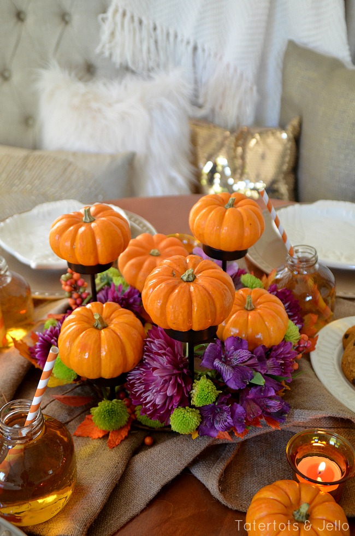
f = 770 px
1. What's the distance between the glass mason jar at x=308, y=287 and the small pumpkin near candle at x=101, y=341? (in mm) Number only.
278
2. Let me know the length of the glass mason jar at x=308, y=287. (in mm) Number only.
101
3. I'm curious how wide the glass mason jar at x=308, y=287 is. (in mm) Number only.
68
